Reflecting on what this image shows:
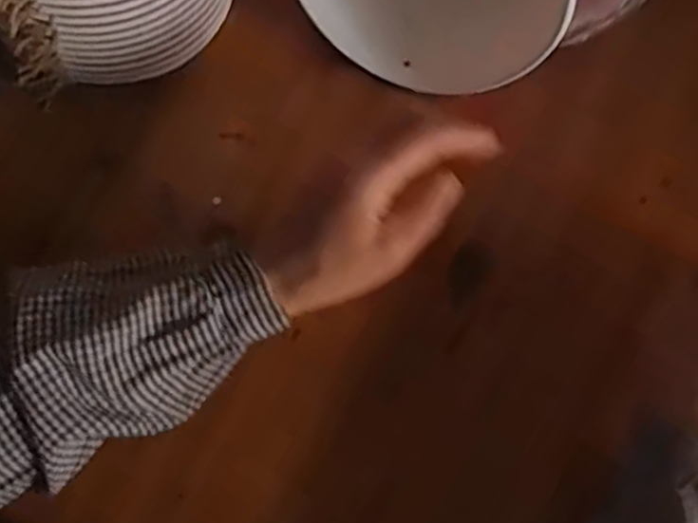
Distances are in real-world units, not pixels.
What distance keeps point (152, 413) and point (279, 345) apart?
0.082 metres

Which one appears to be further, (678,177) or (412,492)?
(678,177)

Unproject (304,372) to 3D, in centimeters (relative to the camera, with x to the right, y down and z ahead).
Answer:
(-2.7, 6.2, 40.0)

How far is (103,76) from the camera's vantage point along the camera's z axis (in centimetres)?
43.6

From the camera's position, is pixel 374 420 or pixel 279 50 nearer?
pixel 374 420

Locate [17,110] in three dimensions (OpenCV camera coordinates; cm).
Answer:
(-20.7, -9.4, 42.3)

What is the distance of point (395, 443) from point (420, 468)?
1.8cm

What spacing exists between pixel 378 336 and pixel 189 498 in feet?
0.446

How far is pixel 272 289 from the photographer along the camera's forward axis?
13.72 inches

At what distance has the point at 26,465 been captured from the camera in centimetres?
32.8

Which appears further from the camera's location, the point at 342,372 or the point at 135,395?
the point at 342,372

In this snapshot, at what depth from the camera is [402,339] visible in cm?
41.5

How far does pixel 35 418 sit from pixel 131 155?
177mm

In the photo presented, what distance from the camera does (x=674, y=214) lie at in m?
0.457

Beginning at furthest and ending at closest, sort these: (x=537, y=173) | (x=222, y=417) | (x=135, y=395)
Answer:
(x=537, y=173)
(x=222, y=417)
(x=135, y=395)

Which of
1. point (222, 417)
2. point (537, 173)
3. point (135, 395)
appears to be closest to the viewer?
point (135, 395)

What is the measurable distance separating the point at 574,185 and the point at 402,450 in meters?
0.196

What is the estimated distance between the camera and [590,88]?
0.478 meters

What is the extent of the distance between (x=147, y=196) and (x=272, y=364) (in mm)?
129

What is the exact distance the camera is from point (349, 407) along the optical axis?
0.401 meters

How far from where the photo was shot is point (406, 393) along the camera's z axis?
40.5 centimetres

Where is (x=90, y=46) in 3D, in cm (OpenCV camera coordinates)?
(-15.7, -13.0, 41.3)

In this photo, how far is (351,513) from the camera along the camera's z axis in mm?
388
